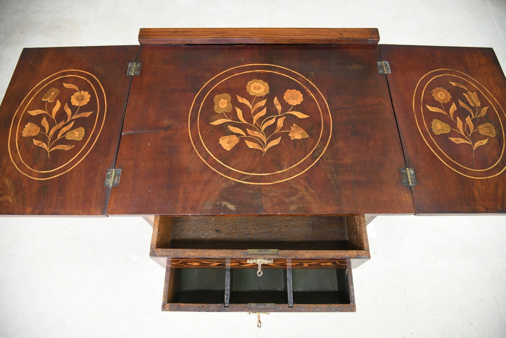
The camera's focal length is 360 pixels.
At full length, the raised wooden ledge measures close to 53.8 cm.
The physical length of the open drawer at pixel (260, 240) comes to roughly 52.0 cm.
